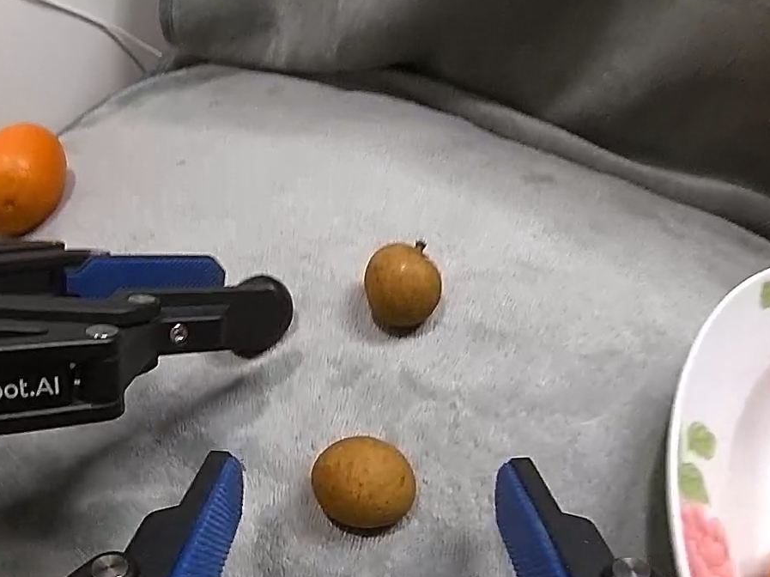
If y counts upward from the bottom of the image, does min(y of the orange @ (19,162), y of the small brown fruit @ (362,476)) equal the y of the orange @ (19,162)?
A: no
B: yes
A
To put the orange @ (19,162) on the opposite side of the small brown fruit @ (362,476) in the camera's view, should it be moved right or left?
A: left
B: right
B
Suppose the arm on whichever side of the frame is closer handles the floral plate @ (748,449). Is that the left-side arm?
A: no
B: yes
A
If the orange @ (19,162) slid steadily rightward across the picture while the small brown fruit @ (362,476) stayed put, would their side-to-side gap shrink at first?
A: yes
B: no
A
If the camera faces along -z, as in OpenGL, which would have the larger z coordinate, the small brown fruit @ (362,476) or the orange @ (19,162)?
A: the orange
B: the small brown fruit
B
